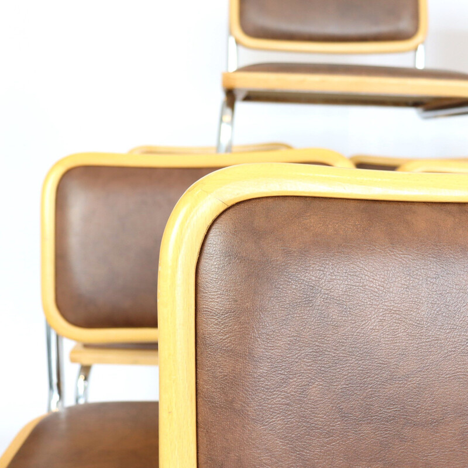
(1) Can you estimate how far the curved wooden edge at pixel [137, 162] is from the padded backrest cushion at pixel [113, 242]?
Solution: 0.12 meters
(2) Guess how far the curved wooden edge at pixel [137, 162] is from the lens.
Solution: 1.33 meters
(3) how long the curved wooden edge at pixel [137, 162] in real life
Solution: 0.47 meters
